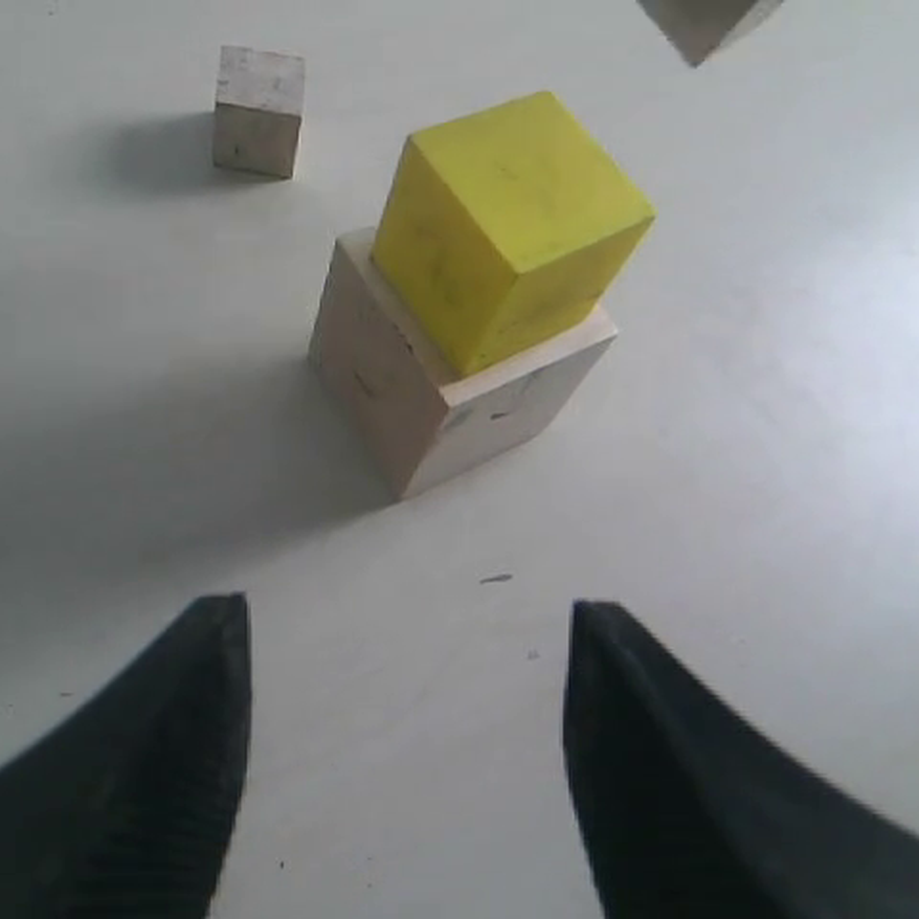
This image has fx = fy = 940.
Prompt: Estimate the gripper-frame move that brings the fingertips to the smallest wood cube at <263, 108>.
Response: left: 6.7 cm, up: 5.3 cm and forward: 34.3 cm

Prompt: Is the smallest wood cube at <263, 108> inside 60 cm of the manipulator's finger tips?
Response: yes

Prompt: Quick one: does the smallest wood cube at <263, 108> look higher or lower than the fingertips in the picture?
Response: higher

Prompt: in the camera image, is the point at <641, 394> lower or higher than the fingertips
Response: higher

